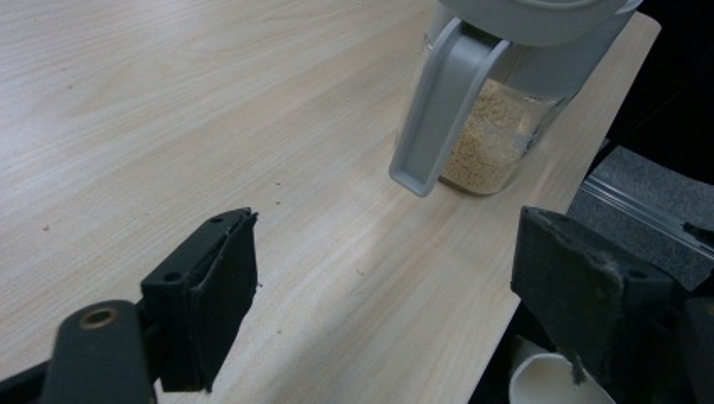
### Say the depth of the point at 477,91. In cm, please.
Approx. 13.3 cm.

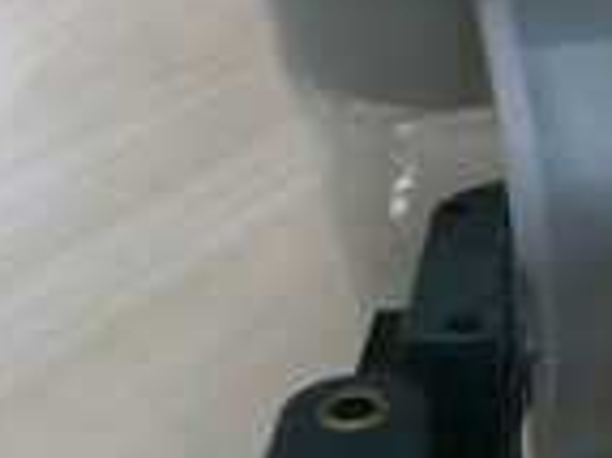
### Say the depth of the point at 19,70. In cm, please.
Approx. 23.7 cm.

